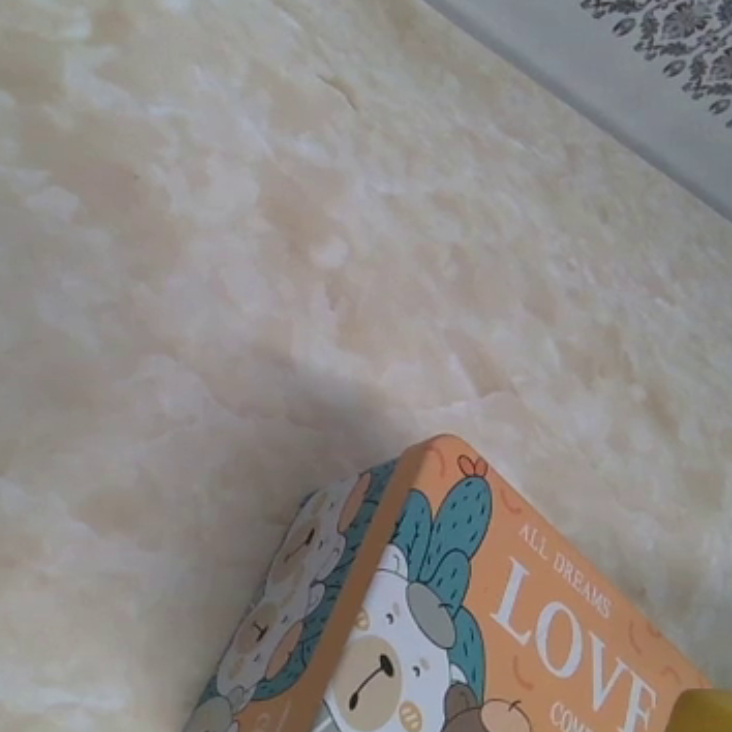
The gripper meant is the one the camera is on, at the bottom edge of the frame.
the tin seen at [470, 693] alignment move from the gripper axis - 64mm to the right and 106mm down
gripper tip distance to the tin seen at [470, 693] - 169mm
